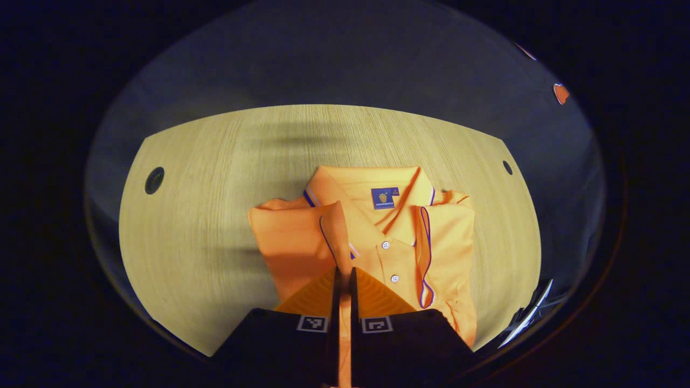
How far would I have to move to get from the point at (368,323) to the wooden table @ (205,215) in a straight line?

22.6 cm.

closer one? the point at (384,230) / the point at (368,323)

The point at (368,323).

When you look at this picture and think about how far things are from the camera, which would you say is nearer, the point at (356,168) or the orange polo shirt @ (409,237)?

The orange polo shirt @ (409,237).

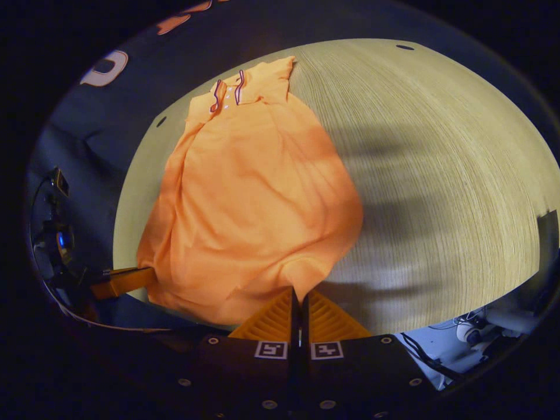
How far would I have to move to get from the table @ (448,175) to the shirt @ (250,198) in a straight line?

20.3 cm.

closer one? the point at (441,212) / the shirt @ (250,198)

The point at (441,212).

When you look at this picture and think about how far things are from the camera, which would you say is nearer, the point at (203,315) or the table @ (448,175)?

The table @ (448,175).

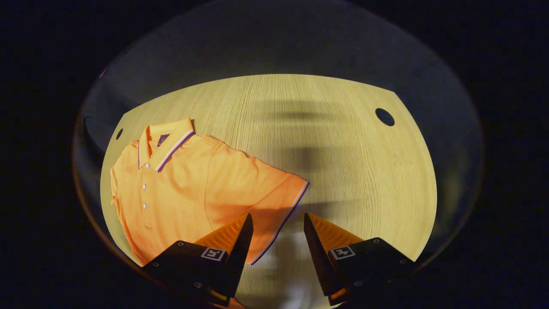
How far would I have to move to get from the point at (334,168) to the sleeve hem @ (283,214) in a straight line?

9.5 cm.

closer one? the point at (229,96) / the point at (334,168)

The point at (334,168).

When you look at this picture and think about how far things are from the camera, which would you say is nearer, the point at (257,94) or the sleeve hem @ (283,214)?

The sleeve hem @ (283,214).

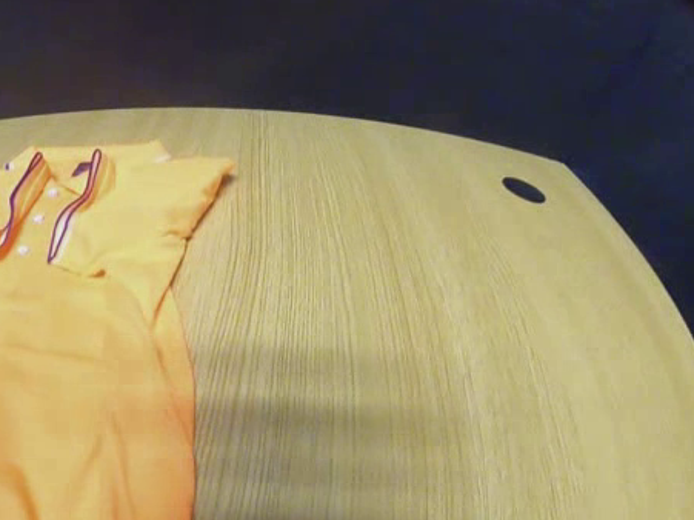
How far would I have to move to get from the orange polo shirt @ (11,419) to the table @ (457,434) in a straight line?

24.5 cm.

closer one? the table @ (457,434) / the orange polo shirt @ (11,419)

The orange polo shirt.

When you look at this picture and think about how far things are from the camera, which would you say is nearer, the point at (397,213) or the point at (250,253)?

The point at (250,253).

